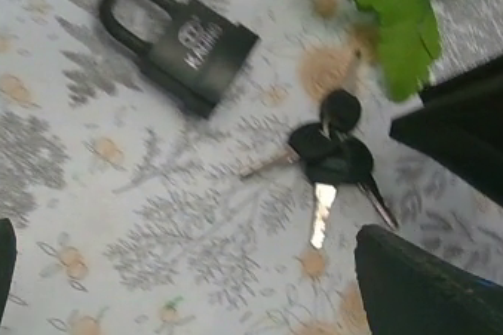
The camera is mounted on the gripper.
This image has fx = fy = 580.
Q: Quick one: in the image, is the key blade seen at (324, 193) down or up from the black padlock?
A: Down.
Q: To get the key blade over to the black padlock, would it have to go right or left in the image?
A: Left.
